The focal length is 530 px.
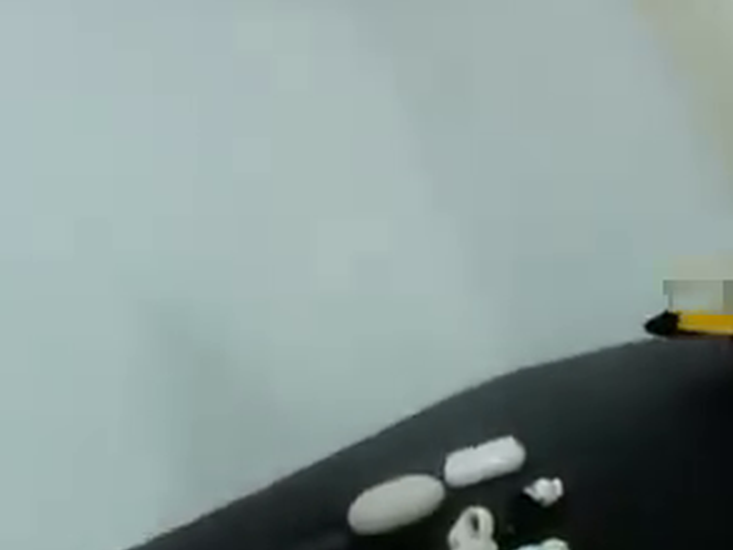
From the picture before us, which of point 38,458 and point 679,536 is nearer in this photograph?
point 679,536

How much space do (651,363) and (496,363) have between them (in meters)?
0.460

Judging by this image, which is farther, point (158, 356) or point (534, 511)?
point (158, 356)

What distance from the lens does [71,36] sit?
0.664 meters

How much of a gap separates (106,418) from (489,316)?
70.1 cm

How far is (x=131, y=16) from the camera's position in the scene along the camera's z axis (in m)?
0.738

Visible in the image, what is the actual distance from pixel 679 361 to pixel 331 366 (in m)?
0.475

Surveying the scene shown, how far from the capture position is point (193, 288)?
67.0cm

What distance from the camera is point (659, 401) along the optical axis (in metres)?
0.373

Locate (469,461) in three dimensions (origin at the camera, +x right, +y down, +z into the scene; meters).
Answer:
(0.073, 0.130, 0.353)

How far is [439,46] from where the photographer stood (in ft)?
3.183

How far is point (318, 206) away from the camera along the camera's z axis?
0.843m

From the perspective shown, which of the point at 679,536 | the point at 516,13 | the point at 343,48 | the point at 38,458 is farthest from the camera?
the point at 343,48

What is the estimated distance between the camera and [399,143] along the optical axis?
1.007m

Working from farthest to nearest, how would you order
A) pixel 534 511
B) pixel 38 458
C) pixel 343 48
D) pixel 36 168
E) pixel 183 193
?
pixel 343 48 > pixel 183 193 > pixel 36 168 > pixel 38 458 > pixel 534 511

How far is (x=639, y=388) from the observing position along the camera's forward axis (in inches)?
17.55

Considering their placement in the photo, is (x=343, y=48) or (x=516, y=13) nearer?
(x=516, y=13)

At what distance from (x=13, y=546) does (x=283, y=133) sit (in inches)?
27.83

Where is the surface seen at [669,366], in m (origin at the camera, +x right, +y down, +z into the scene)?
(0.319, 0.082, 0.488)

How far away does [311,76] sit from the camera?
0.928 metres

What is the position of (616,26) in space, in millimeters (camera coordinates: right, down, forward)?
(393, -426, 728)

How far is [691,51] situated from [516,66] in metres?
0.313

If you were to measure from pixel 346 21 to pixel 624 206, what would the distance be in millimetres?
673
